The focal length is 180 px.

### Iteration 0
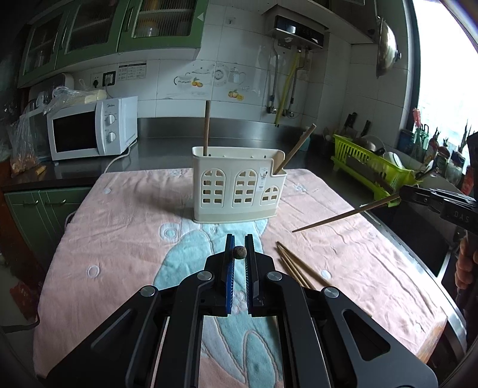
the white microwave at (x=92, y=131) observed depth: 55.6 cm

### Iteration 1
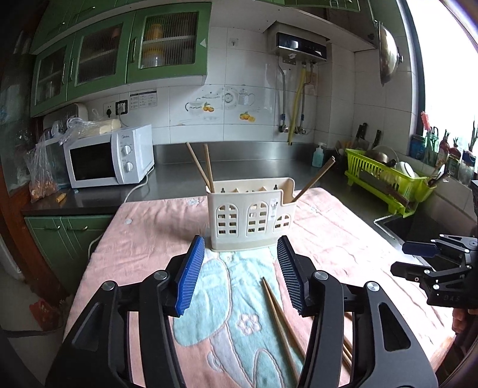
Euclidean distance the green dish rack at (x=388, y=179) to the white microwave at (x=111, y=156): 120.7 cm
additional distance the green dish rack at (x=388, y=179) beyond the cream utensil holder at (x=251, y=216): 22.1 cm
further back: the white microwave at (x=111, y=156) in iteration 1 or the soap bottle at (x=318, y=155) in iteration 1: The soap bottle

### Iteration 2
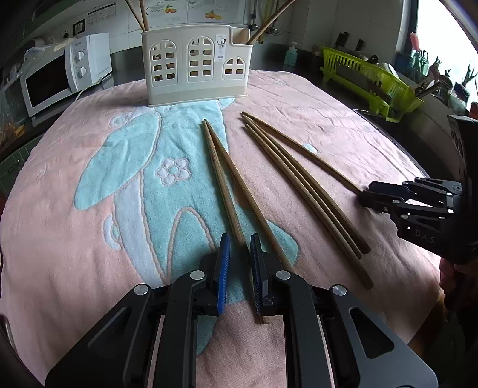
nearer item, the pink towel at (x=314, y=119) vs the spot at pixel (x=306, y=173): The spot at pixel (x=306, y=173)

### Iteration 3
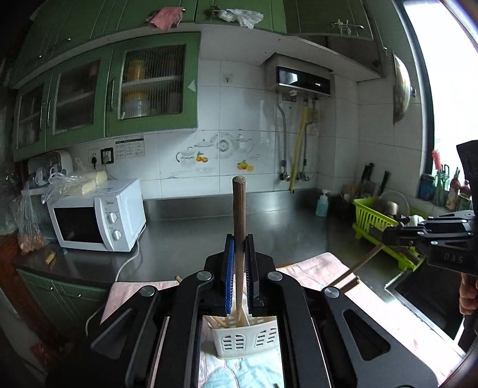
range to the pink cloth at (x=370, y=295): 39.7 cm
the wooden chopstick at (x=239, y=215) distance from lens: 10.5 cm

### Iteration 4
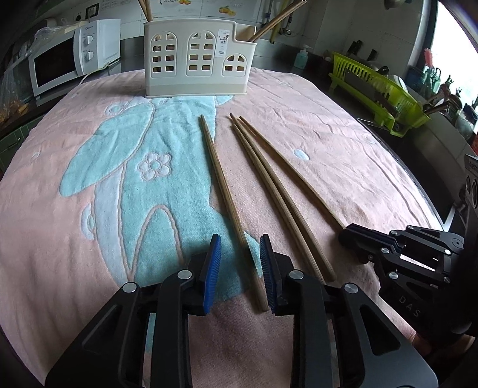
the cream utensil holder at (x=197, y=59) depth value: 23.9 cm
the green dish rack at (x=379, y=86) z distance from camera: 44.7 cm
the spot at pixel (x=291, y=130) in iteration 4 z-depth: 25.7 cm

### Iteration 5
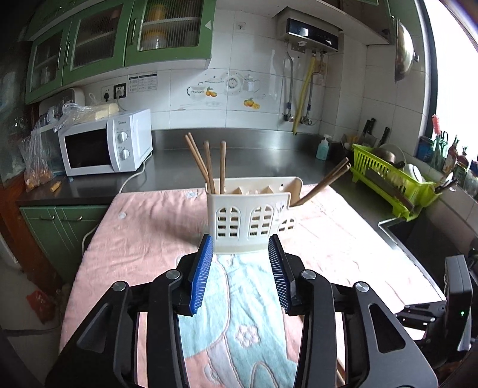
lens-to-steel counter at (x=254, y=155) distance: 101.7 cm
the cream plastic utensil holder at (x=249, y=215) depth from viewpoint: 33.0 cm
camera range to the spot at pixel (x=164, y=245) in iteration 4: 12.4 cm
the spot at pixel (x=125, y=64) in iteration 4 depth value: 60.0 cm
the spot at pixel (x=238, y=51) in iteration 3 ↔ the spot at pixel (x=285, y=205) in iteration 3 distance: 94.5 cm
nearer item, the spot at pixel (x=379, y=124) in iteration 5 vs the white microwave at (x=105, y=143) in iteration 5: The white microwave at (x=105, y=143) in iteration 5
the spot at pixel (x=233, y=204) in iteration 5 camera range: 31.4 cm
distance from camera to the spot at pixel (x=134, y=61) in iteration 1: 54.7 cm
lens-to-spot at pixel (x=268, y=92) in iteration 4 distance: 35.5 cm
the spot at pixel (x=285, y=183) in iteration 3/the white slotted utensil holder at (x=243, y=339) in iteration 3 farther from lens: The spot at pixel (x=285, y=183) in iteration 3
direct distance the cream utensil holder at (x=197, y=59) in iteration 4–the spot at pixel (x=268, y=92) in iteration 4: 17.4 cm
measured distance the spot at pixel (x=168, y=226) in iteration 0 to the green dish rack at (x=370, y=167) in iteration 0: 79.2 cm
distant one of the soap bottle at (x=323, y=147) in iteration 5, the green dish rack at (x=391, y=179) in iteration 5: The soap bottle
